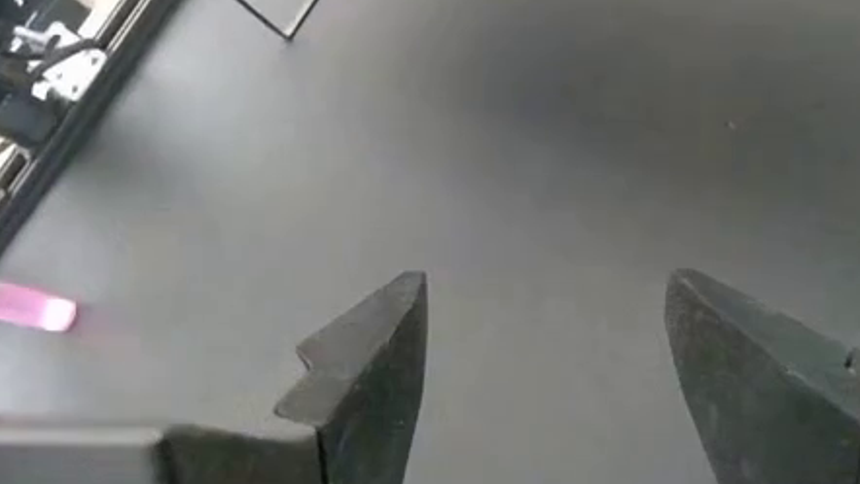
The small pink bottle near <8, 302> is located 449 millimeters from the end effector's fingertips.
